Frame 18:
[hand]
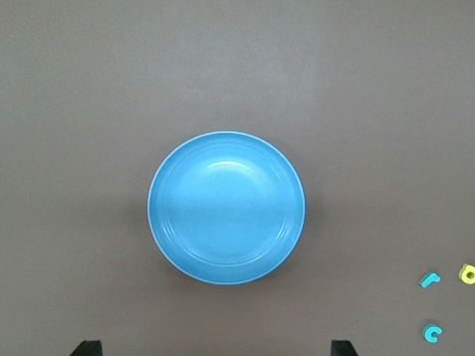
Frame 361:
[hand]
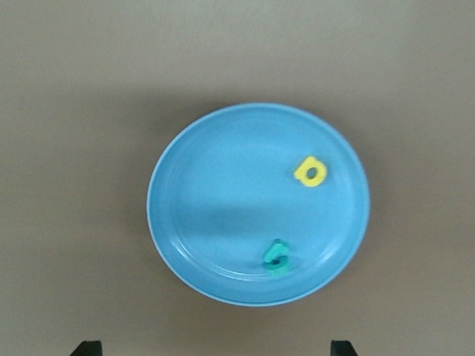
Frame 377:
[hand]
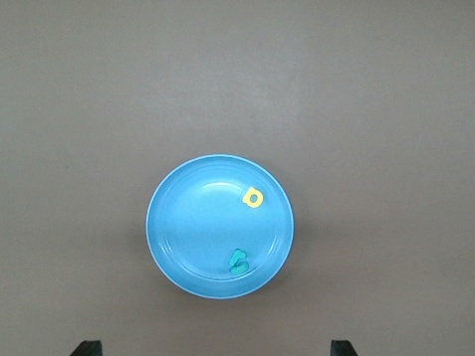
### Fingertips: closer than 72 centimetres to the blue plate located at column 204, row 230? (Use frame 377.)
yes

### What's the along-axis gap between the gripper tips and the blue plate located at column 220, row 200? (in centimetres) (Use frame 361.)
20.3 centimetres

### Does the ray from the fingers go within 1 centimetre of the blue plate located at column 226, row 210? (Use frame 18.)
no

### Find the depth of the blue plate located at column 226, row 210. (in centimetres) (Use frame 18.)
50.6 centimetres

